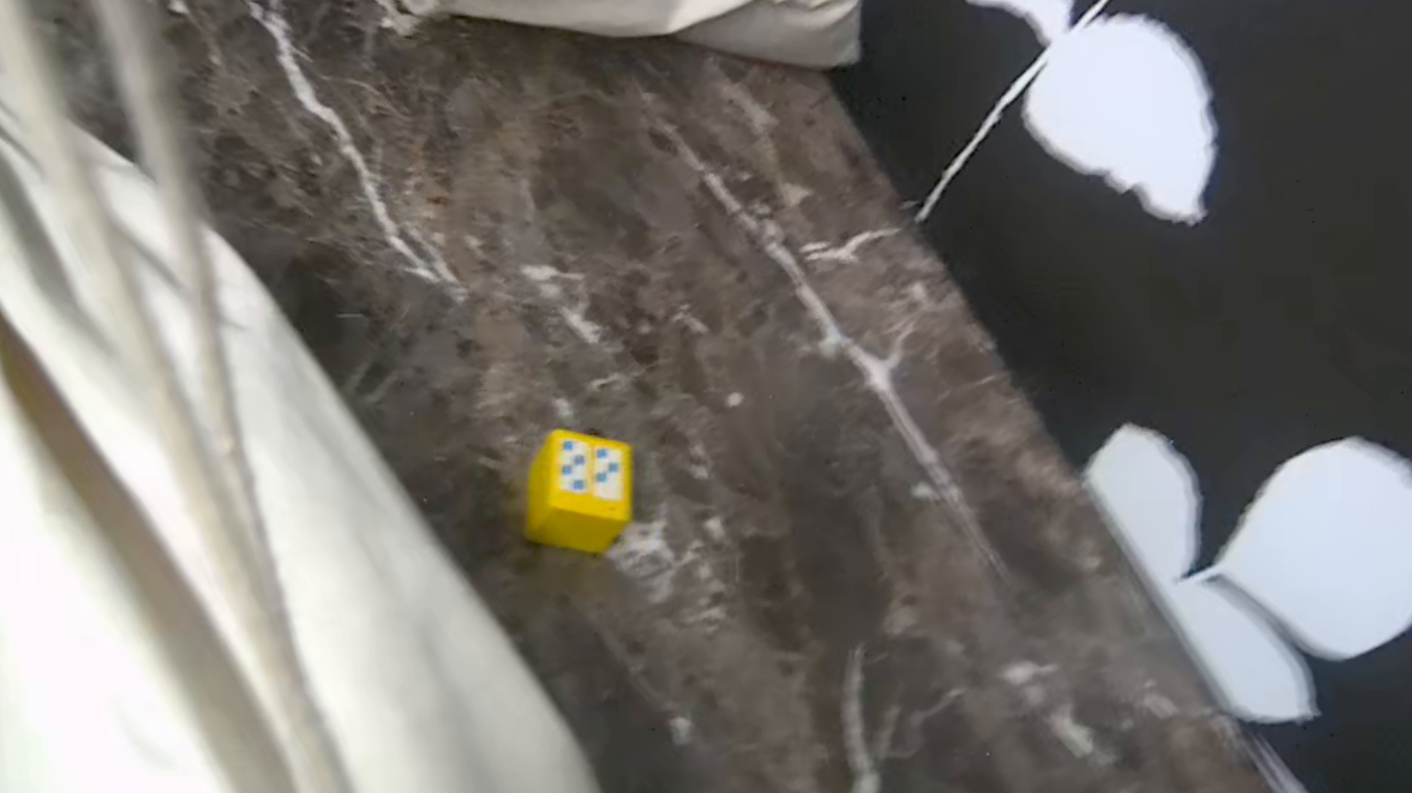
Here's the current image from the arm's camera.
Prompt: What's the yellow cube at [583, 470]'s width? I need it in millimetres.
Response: 36 mm

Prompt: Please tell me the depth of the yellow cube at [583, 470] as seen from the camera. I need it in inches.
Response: 12.9 in

